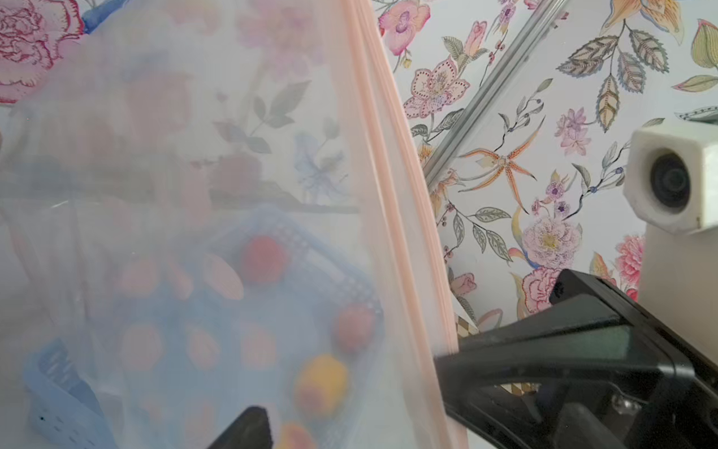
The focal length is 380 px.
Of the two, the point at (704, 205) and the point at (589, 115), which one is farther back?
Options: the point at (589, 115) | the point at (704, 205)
the point at (589, 115)
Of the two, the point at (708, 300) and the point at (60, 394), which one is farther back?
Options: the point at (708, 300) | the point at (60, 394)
the point at (60, 394)
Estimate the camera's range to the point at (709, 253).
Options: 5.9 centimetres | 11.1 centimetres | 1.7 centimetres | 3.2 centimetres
11.1 centimetres
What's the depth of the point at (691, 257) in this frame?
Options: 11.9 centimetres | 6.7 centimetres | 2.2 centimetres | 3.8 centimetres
11.9 centimetres
